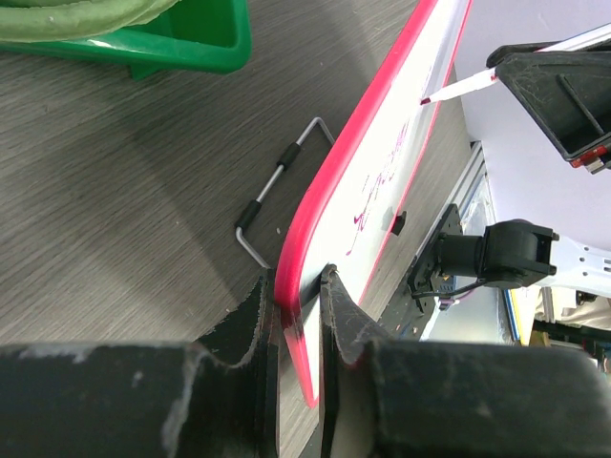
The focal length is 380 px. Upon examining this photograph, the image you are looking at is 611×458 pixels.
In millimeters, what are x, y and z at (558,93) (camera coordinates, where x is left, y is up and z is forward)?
(-158, 86, 232)

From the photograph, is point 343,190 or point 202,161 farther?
point 202,161

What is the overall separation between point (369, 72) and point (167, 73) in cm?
26.6

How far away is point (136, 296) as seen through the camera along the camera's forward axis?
23.0 centimetres

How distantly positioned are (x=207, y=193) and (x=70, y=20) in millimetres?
155

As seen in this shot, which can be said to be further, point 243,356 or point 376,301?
point 376,301

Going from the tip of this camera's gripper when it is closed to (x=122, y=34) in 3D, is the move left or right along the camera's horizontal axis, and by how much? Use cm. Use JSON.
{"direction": "left", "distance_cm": 7.5}

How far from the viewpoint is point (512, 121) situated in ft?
2.269

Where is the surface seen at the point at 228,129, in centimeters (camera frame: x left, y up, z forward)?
(5.9, 7.7, 28.2)

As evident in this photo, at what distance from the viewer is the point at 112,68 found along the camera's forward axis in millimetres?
217

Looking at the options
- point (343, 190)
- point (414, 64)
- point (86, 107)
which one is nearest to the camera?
point (343, 190)

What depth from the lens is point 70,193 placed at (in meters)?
0.201

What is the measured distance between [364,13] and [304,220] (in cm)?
40.8

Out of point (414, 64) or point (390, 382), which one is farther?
point (414, 64)

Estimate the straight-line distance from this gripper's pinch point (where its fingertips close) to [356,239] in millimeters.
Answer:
53

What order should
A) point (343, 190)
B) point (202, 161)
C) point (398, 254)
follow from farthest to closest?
point (398, 254)
point (202, 161)
point (343, 190)

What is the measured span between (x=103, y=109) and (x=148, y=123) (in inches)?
1.07

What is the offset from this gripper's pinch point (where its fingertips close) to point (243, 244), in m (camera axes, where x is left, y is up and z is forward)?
(0.045, 0.008, 0.143)

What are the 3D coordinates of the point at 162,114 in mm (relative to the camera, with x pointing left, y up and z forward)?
(93, 75, 241)

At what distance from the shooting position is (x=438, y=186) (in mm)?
595

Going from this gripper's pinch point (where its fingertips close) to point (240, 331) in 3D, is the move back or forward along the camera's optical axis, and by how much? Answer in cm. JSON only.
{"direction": "back", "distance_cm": 6.6}

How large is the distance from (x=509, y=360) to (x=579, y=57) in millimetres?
260

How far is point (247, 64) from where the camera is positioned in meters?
0.295

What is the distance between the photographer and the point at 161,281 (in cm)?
24.2

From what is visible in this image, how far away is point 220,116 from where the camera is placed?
0.903ft

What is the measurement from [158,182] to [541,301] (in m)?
1.510

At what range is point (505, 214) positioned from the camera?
0.832 meters
